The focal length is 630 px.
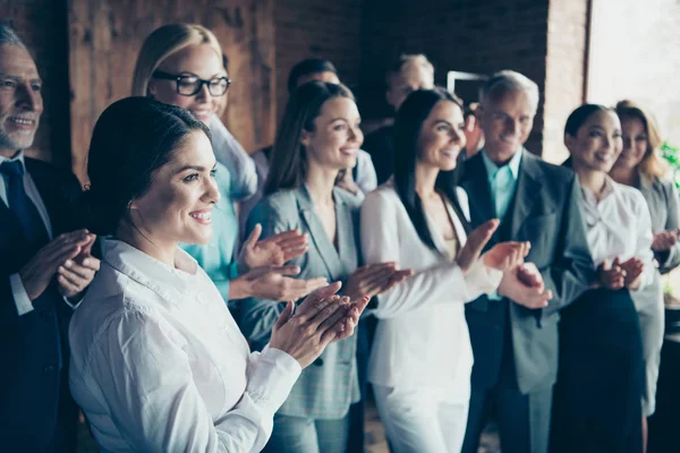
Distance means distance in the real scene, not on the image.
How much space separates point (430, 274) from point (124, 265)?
49.1 inches

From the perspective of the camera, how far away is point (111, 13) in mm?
4453

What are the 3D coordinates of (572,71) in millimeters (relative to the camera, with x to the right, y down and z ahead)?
(1793, -1191, 4836)

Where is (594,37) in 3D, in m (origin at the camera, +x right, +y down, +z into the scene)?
(1.99, -1.47, 4.90)

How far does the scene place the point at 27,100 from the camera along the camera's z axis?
78.2 inches

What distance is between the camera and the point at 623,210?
2830mm

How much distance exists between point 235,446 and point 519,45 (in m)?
4.40

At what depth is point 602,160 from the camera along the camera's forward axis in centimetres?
283

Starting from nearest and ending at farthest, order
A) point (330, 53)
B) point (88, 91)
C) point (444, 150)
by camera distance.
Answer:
point (444, 150) < point (88, 91) < point (330, 53)

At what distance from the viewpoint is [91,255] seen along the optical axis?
197 centimetres

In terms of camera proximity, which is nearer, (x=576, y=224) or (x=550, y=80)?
(x=576, y=224)

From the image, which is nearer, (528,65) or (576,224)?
(576,224)

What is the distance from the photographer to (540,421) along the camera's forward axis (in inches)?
104

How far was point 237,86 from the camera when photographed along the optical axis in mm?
5258

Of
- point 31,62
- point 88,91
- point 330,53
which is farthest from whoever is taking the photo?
point 330,53

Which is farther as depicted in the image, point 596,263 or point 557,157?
point 557,157

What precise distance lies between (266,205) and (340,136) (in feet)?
1.28

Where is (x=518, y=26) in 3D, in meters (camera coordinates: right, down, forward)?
(1.39, -1.56, 4.90)

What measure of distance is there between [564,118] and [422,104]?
278 centimetres

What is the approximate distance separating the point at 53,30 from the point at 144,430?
3.90m

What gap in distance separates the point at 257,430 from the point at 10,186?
1.17m

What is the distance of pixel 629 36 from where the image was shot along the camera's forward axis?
195 inches

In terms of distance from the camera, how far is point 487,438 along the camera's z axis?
3869mm
